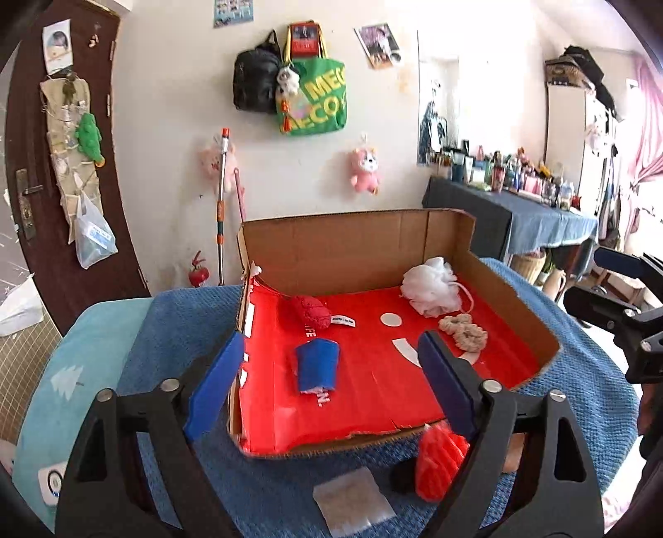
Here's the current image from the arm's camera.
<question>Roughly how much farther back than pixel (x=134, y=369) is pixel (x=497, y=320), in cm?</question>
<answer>Around 5.4 cm.</answer>
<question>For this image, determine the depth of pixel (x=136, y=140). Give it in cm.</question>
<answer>Around 94.7 cm.</answer>
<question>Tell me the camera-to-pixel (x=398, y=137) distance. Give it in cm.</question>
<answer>Around 123.4 cm.</answer>
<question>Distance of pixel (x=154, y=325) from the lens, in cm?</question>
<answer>Around 33.0 cm.</answer>
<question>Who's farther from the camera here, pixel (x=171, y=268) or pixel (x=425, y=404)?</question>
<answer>Pixel (x=171, y=268).</answer>
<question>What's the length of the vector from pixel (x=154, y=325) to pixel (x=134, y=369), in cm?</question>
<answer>Around 9.0 cm.</answer>
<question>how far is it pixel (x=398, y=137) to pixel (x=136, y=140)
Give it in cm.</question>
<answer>Around 142.9 cm.</answer>
